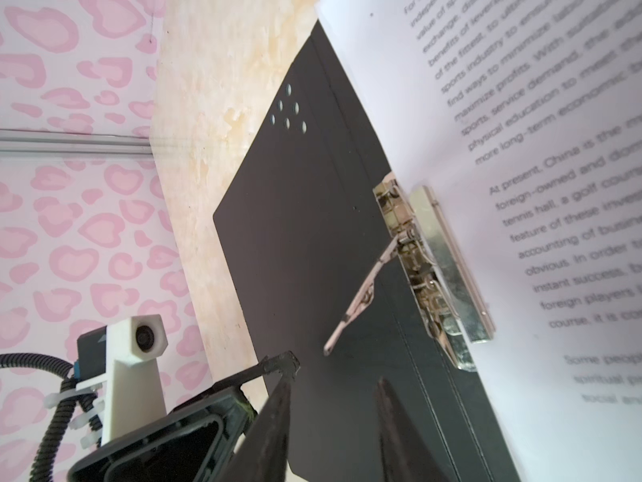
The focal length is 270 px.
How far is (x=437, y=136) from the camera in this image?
11.7 cm

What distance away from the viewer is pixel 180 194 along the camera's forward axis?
0.48 m

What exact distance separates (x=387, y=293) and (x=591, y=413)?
3.62 inches

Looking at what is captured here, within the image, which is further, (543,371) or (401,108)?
(401,108)

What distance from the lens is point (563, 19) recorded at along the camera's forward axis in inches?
3.21

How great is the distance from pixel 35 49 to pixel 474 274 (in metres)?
0.64

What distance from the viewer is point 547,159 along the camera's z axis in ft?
0.30

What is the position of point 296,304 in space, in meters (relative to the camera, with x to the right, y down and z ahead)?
(-0.021, 0.052, 0.240)

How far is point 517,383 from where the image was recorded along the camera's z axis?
0.11 m

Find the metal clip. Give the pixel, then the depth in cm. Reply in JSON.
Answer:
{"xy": [427, 258], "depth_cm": 13.0}

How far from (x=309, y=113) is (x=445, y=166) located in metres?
0.10

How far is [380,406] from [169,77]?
0.51 m

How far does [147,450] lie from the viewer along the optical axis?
13.3 centimetres

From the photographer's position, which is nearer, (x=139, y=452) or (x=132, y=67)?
(x=139, y=452)

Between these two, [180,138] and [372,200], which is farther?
[180,138]

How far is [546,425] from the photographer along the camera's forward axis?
0.346 ft

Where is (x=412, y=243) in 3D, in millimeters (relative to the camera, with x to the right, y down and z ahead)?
(47, 1, 135)

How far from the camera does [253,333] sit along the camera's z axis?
324 mm
